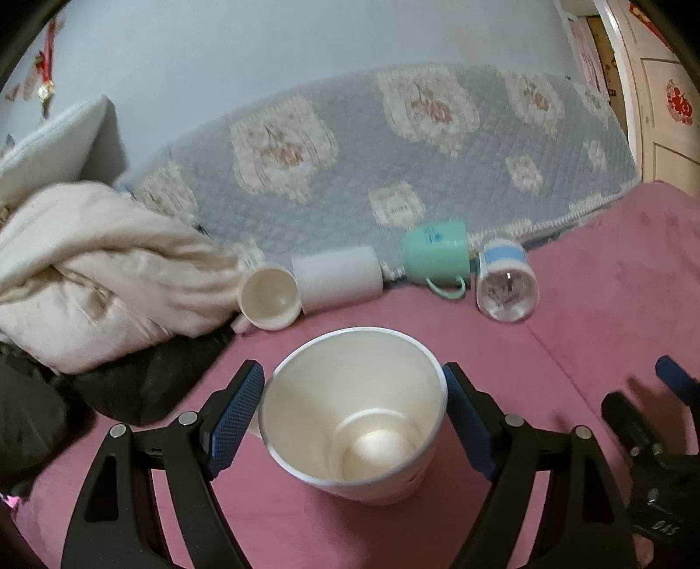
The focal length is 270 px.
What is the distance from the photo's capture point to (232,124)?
399 millimetres

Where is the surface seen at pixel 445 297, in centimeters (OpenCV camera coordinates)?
(12.7, 0.8, 33.6)

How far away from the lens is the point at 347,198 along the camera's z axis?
1.466ft

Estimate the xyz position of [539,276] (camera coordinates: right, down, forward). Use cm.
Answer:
(27.8, -2.3, 32.0)

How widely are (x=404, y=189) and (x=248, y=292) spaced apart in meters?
0.309

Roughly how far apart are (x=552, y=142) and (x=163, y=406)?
2.749 ft

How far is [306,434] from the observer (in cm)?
12.5

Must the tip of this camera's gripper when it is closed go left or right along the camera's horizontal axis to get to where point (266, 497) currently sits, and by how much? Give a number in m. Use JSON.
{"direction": "left", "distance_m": 0.063}

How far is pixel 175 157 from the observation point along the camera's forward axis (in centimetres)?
40.8

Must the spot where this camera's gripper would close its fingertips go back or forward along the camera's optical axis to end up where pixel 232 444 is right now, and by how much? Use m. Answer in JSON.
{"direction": "back", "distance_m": 0.054}

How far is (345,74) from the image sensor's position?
0.381 meters

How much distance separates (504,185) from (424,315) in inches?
13.00

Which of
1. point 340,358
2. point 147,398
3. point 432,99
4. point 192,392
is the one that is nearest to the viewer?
point 340,358

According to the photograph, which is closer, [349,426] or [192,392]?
[349,426]

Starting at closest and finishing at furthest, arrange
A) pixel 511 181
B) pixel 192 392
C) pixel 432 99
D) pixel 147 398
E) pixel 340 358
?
pixel 340 358 < pixel 147 398 < pixel 192 392 < pixel 432 99 < pixel 511 181

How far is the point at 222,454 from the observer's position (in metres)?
0.067

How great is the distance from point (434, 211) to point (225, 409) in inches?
17.60

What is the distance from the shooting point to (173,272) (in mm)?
281

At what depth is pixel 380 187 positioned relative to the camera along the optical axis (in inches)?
17.35

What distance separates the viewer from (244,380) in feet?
0.311

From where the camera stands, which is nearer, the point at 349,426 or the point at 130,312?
the point at 349,426

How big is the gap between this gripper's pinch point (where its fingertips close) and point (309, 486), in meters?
0.118

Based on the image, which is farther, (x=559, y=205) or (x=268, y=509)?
(x=559, y=205)

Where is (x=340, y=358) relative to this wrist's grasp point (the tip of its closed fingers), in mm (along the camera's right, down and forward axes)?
(-4, 0, 7)

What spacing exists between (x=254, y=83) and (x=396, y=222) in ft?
1.391

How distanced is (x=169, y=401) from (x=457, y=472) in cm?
30.6

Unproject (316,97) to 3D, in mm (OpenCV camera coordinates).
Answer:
(-56, -349, 390)
